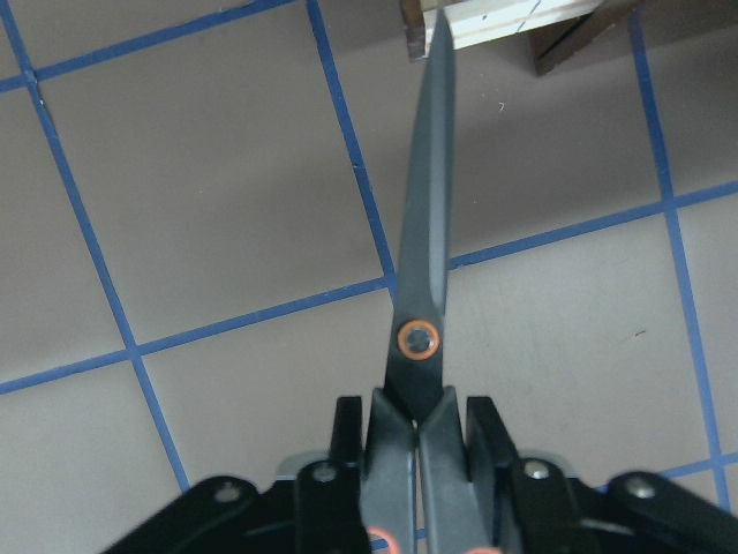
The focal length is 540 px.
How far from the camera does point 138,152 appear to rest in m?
0.44

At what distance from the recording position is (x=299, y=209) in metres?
0.44

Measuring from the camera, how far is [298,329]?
463 millimetres

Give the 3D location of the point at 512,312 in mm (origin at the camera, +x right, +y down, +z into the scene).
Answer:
(113, 31, 453)

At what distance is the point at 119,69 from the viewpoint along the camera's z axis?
426mm

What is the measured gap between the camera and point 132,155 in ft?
1.44

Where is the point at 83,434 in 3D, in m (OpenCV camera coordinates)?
(-0.266, 0.143, 0.486)

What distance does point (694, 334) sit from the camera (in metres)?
0.45

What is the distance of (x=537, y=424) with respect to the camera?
0.47 metres

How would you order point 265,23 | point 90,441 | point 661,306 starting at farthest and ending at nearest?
point 90,441
point 661,306
point 265,23

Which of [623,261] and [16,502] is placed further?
[16,502]

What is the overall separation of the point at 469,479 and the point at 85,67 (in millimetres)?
444

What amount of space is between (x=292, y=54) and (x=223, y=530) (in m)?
0.39

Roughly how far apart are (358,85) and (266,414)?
290 mm

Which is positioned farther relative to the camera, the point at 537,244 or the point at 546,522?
the point at 537,244

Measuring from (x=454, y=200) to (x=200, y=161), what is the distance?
0.21 metres

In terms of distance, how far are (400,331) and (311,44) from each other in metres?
0.34

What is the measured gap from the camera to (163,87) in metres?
0.43

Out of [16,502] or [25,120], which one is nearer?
[25,120]

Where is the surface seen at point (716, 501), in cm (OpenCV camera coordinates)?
(30.4, 20.3, 48.1)

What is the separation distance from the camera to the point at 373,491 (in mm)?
131

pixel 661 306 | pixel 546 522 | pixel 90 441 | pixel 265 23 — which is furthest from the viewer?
pixel 90 441

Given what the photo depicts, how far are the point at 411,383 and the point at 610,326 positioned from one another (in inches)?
14.31
